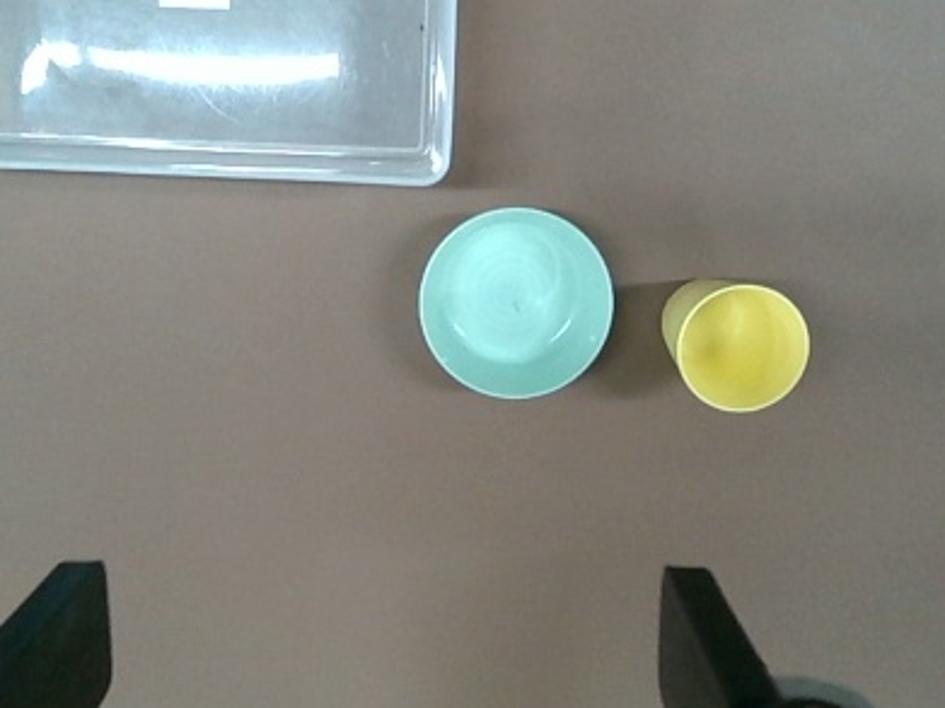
Straight-line range from the fingertips to the yellow cup located at (738, 341): 17.5 inches.
